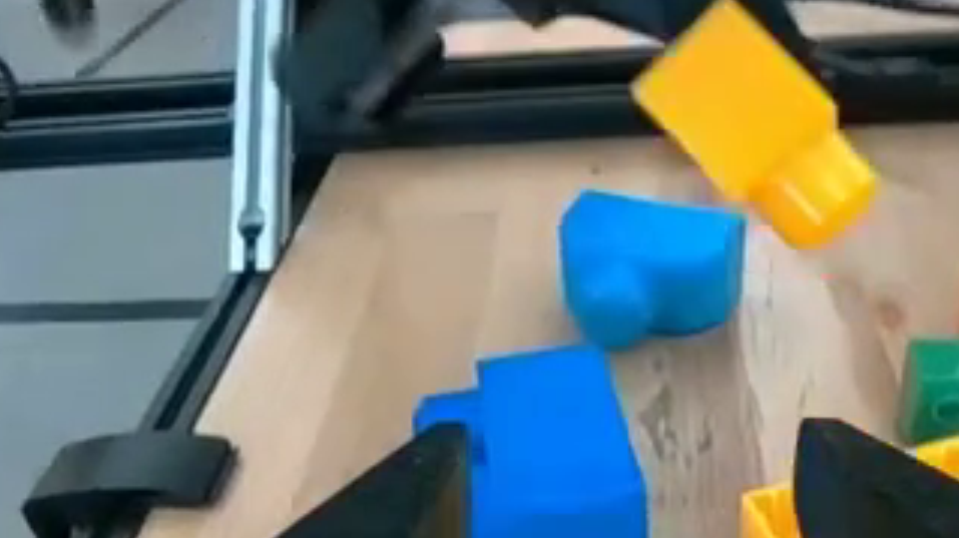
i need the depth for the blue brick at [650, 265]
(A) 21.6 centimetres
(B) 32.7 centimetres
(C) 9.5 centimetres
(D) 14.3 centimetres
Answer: (B)
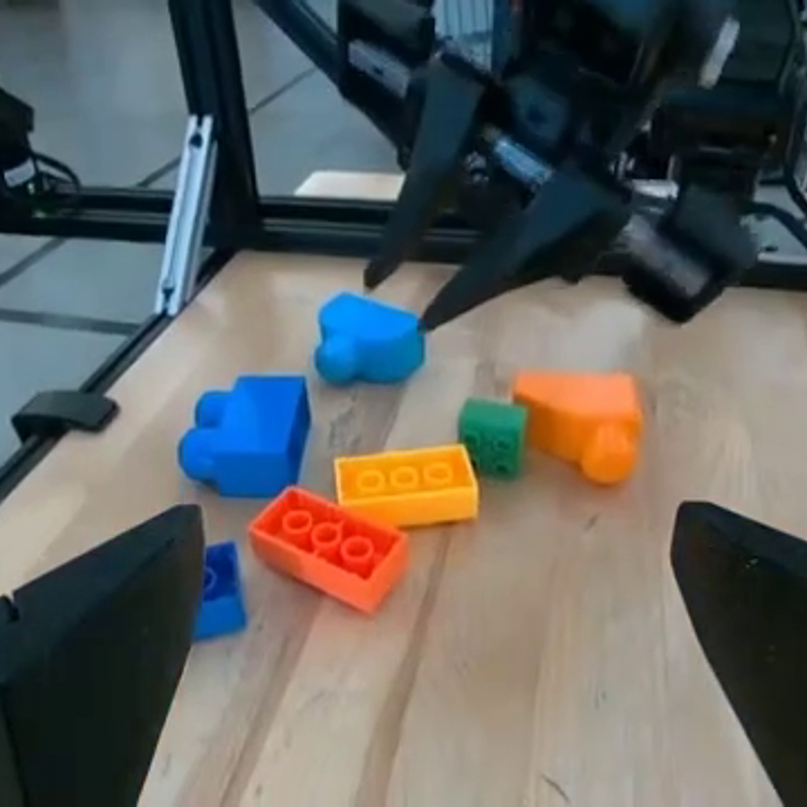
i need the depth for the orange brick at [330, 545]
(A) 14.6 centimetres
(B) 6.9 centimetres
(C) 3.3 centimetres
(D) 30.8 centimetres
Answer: (D)
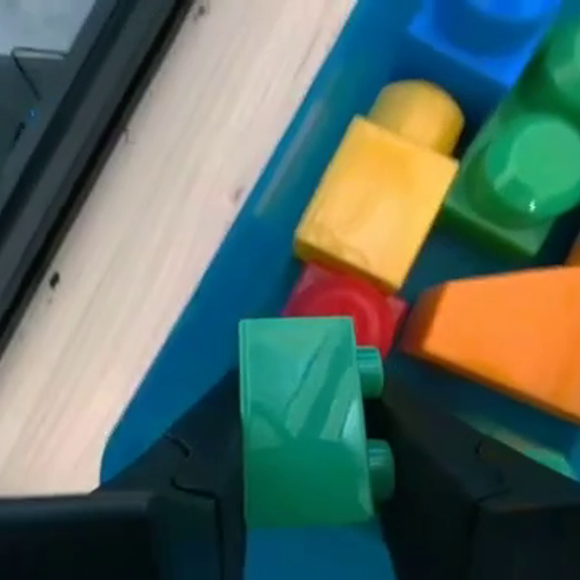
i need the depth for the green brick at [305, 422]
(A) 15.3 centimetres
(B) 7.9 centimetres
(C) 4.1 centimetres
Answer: (B)
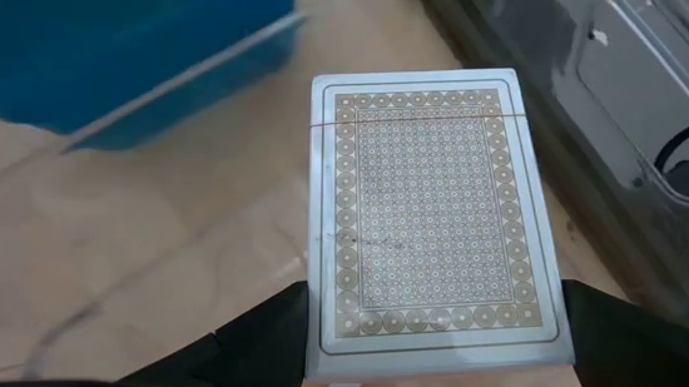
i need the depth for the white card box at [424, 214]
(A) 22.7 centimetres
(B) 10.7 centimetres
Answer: (B)
